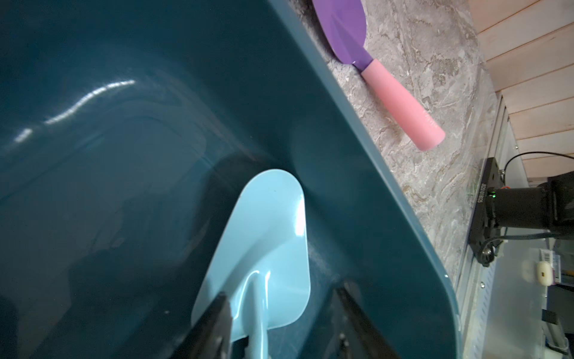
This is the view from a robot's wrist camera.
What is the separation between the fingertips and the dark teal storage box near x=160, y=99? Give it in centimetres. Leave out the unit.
10.5

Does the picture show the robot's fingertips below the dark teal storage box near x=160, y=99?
yes

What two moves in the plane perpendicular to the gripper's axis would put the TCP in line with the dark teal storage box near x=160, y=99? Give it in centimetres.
left: 5.8, up: 7.8

